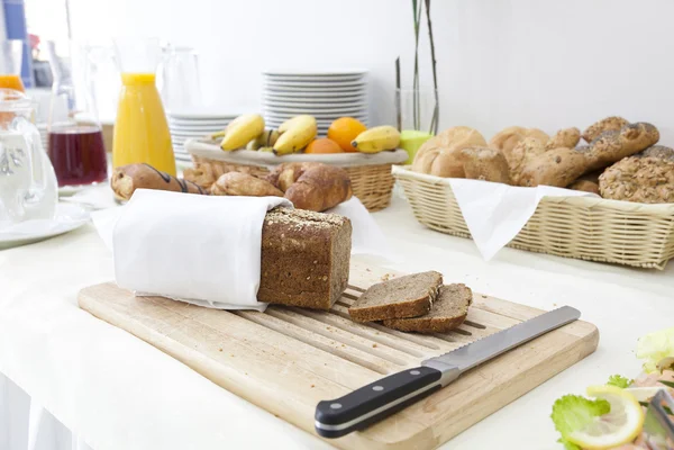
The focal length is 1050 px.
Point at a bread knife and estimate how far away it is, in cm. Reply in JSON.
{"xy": [427, 376], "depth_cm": 97.1}
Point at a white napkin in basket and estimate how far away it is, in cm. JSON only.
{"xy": [500, 209], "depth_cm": 138.1}
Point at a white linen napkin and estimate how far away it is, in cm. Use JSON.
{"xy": [206, 245], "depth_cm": 116.0}
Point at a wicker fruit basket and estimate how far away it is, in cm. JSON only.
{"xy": [354, 164], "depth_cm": 158.7}
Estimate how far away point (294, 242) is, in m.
1.16
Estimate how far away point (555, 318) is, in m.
1.11
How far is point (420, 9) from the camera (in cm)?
175.2
